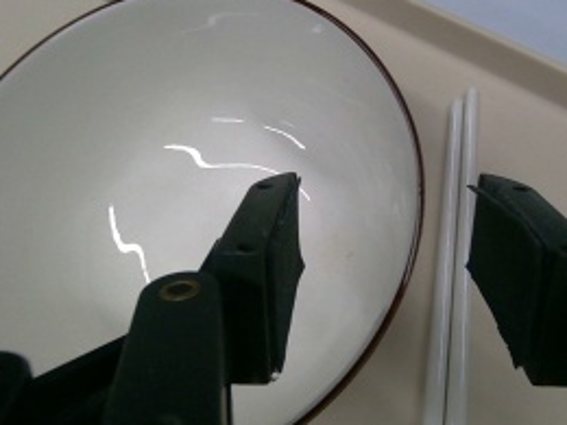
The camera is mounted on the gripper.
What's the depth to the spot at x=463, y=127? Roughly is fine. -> 159 mm
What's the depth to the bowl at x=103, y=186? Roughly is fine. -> 170 mm
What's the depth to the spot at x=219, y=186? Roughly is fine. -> 174 mm
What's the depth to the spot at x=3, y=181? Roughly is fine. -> 144 mm
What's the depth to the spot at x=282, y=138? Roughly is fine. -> 167 mm
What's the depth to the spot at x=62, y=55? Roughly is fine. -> 136 mm
